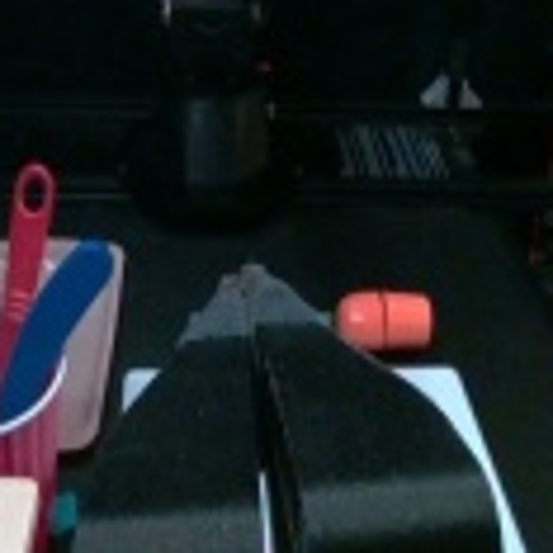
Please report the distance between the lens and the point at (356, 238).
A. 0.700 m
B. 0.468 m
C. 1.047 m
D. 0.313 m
A

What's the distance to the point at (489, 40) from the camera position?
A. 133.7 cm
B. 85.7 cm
B

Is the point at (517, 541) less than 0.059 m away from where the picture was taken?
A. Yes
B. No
B

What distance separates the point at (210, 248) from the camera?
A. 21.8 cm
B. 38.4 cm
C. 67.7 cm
C

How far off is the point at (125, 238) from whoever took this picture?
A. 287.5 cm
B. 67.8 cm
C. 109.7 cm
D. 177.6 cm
B

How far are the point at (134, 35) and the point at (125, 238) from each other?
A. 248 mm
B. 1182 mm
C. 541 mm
A

